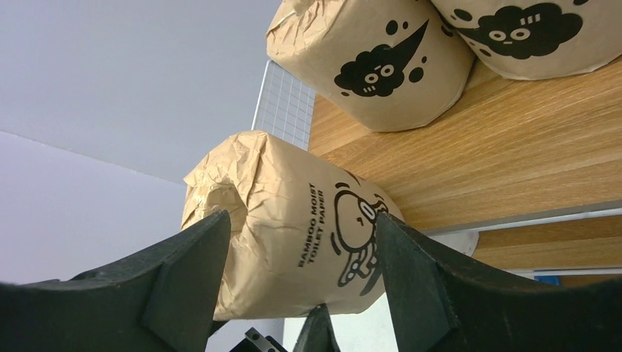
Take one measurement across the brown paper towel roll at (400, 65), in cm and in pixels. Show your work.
Physical size ≈ 12.8 cm
Opposite edges: (281, 65), (471, 65)
Size in the image = 471 - 281 = 190 px
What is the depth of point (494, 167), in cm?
18.5
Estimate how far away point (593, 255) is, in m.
0.260
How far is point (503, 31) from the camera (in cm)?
15.4
